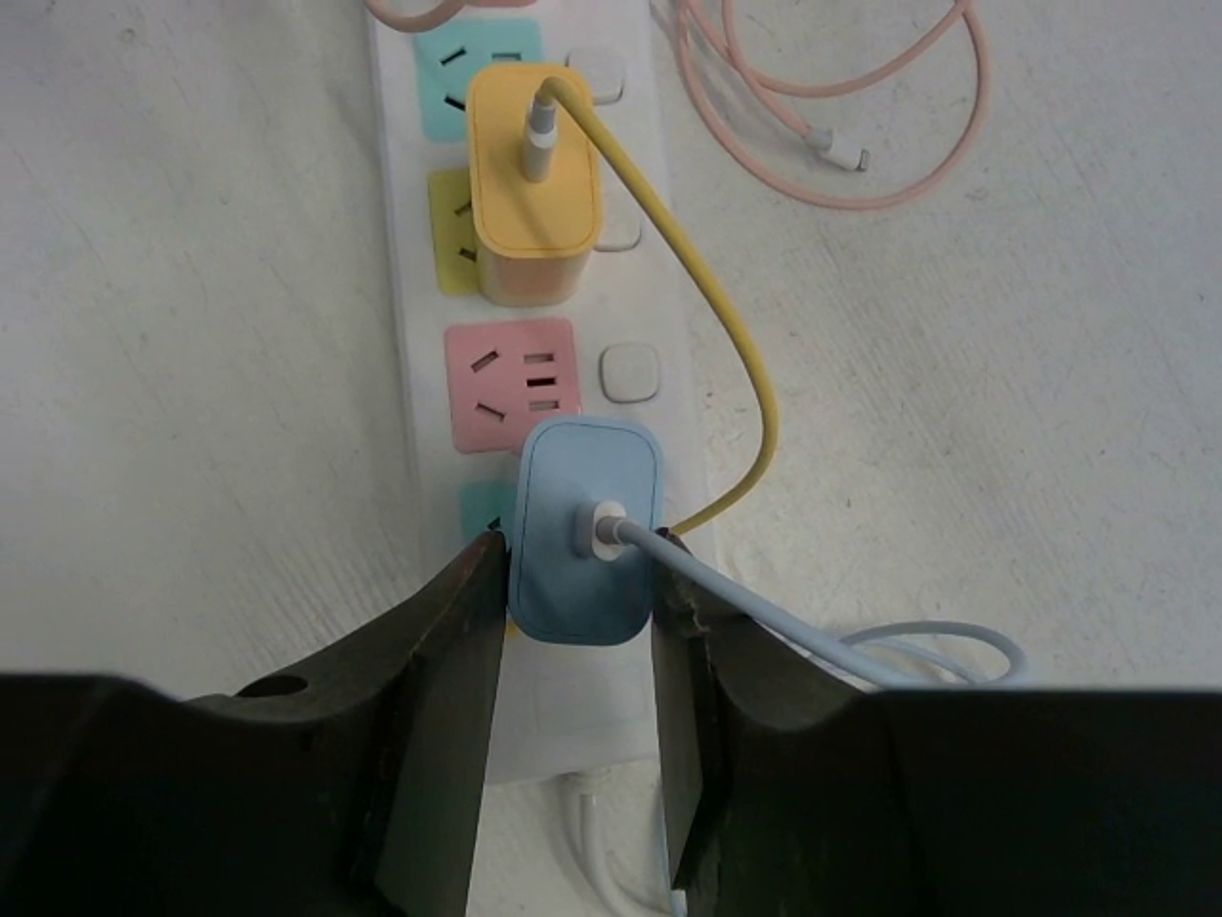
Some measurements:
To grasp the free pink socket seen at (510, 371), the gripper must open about 3.3 cm.
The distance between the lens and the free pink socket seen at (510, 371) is 19.5 cm.
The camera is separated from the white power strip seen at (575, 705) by 19.7 cm.
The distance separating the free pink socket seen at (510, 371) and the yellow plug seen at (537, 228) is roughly 4.7 cm.
